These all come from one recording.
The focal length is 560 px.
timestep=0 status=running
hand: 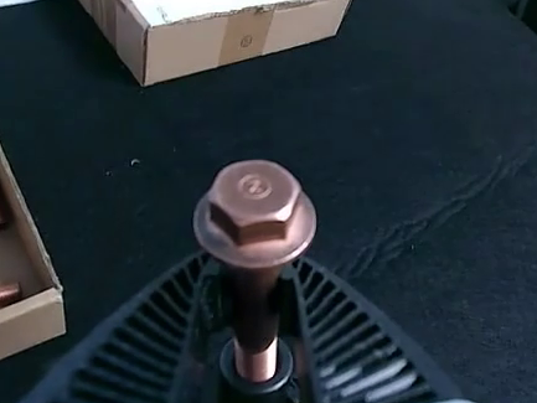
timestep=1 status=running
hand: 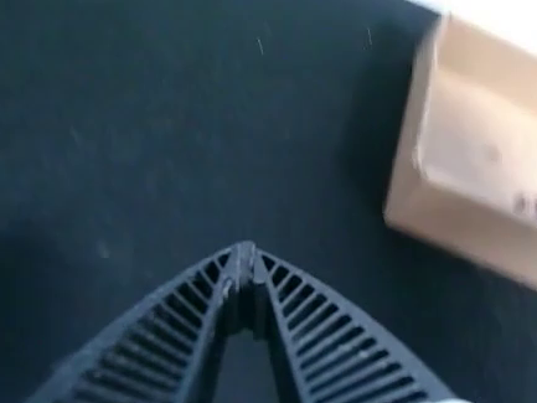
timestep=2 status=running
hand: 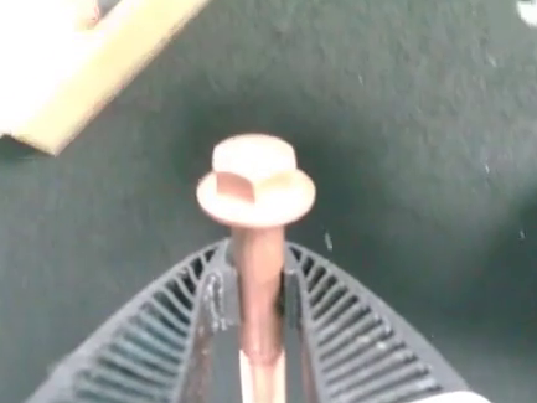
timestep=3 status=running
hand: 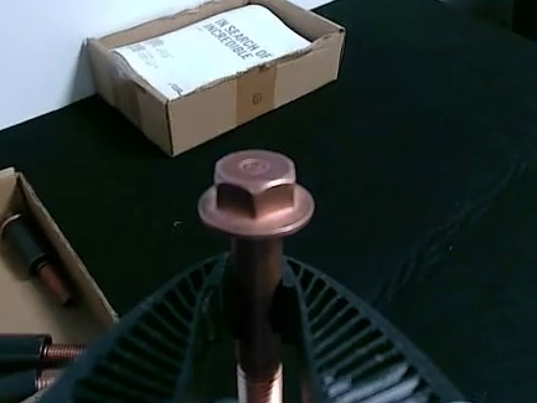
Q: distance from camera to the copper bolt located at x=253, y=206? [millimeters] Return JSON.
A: {"estimate_mm": 103}
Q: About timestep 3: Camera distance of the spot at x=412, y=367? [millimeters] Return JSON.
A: {"estimate_mm": 88}
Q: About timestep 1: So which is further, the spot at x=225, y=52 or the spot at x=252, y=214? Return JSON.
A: {"estimate": "spot at x=225, y=52"}
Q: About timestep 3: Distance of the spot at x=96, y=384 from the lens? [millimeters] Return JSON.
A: {"estimate_mm": 90}
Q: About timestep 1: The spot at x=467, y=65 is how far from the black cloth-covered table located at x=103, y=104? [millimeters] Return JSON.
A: {"estimate_mm": 224}
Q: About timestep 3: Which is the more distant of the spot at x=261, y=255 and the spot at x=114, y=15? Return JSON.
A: {"estimate": "spot at x=114, y=15"}
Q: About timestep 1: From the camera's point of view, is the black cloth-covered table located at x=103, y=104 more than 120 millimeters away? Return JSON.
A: {"estimate": true}
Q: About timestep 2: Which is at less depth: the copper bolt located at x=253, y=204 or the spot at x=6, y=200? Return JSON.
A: {"estimate": "copper bolt located at x=253, y=204"}
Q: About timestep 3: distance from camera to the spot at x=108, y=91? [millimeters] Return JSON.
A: {"estimate_mm": 508}
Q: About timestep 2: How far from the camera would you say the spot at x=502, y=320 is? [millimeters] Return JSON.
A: {"estimate_mm": 252}
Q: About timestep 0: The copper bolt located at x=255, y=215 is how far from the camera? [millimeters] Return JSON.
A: {"estimate_mm": 100}
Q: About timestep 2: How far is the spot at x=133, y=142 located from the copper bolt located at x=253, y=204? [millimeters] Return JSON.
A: {"estimate_mm": 246}
